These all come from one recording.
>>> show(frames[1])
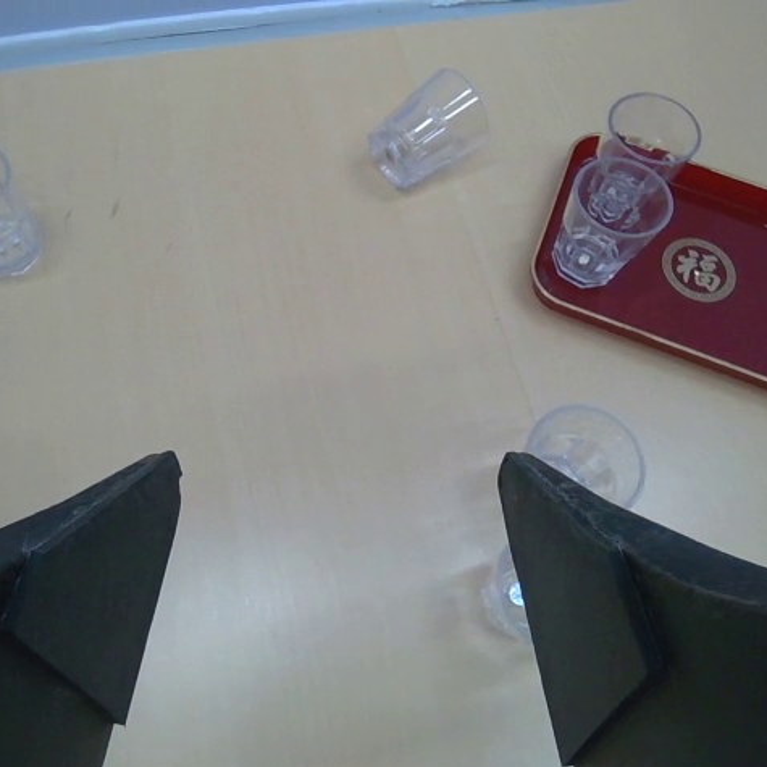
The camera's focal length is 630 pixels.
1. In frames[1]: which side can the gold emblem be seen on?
right
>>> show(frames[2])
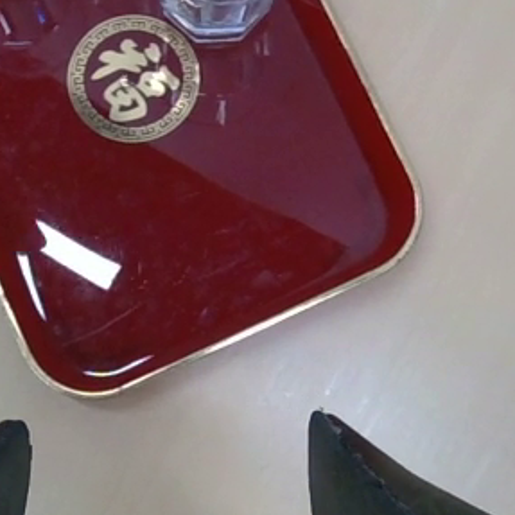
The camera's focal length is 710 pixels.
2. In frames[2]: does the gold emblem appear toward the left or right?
left
